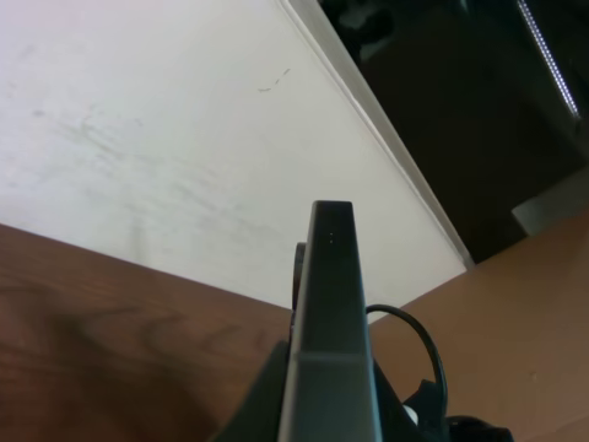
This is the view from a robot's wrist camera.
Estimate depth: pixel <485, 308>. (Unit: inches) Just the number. 39.3
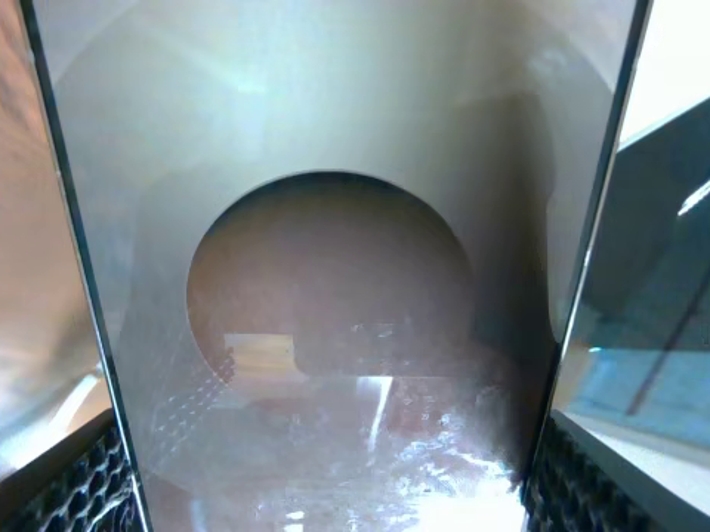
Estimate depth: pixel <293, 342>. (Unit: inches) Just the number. 3.2
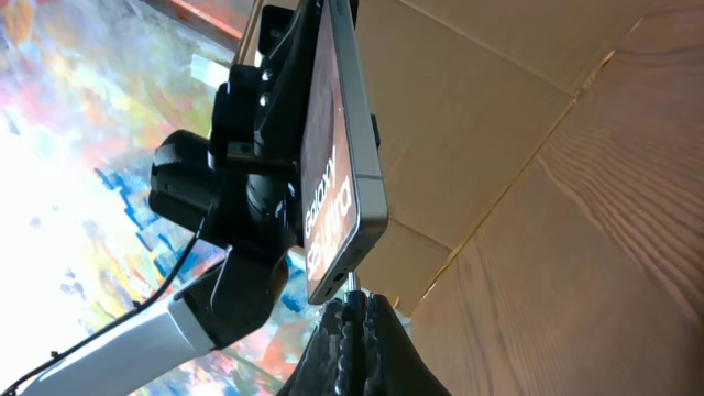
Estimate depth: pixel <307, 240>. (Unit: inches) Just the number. 6.0
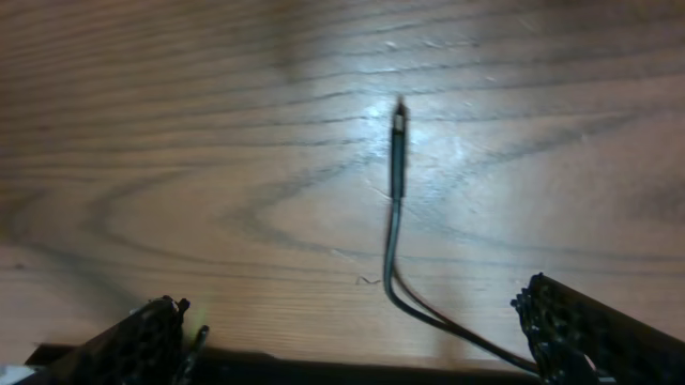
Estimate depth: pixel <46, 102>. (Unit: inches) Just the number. 6.6
